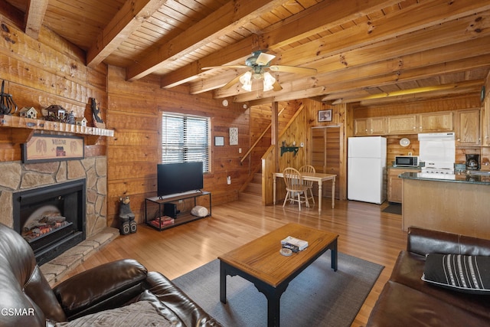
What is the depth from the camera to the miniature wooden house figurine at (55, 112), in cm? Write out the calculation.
Edges: (46, 115), (66, 115)
Real size across the line of sight ≈ 22.2 cm
Apparent size = 66 - 46 = 20 px
Focal length ≈ 240 px
Depth = focal length × real size / apparent size = 240 × 22.2 / 20 = 266.4 cm
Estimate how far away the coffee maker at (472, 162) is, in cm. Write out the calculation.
Edges: (472, 153), (472, 170)
Real size across the line of sight ≈ 32.6 cm
Apparent size = 170 - 153 = 17 px
Depth = focal length × real size / apparent size = 240 × 32.6 / 17 = 460.2 cm
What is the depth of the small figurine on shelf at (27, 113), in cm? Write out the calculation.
Edges: (19, 111), (37, 113)
Real size across the line of sight ≈ 17.6 cm
Apparent size = √((37 - 19)² + (113 - 111)²) = 18 px
Depth = focal length × real size / apparent size = 240 × 17.6 / 18 = 234.7 cm
